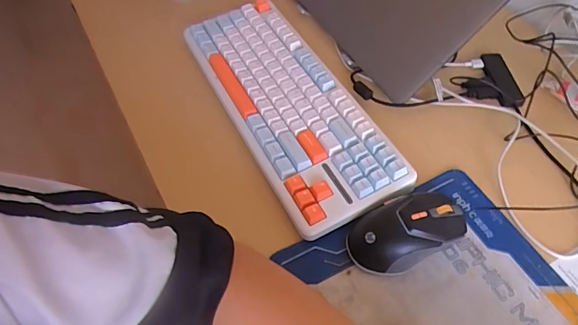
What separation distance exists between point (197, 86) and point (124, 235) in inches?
22.04

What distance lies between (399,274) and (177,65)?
1.922 ft

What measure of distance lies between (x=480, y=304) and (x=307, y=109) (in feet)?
0.89

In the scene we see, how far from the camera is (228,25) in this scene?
58.6 cm

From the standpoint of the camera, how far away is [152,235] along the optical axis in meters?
0.29

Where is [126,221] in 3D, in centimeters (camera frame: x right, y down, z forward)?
(-10.8, 4.0, 28.6)

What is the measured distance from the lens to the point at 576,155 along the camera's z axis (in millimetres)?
447

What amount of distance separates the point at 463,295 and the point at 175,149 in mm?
724

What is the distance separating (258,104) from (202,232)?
209mm

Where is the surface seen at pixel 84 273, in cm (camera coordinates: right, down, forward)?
(-12.3, 6.7, 25.9)

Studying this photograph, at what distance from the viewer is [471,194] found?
0.44 metres

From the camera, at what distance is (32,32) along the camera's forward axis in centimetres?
135.5

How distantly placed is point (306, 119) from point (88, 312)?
29.2cm

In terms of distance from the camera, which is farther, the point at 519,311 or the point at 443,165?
the point at 443,165

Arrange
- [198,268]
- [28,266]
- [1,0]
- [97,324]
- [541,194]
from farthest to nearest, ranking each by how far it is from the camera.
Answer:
[1,0], [541,194], [198,268], [97,324], [28,266]

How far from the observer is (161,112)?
2.906ft

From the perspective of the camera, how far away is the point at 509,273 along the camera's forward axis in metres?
0.38

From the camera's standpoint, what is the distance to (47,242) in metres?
0.25

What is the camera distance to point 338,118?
463 mm

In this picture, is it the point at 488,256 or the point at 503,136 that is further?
the point at 503,136

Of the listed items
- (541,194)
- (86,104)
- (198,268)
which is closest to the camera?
(198,268)

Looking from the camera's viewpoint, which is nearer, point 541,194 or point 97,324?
point 97,324

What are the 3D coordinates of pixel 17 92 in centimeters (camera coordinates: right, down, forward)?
(-92.4, -24.1, 148.7)
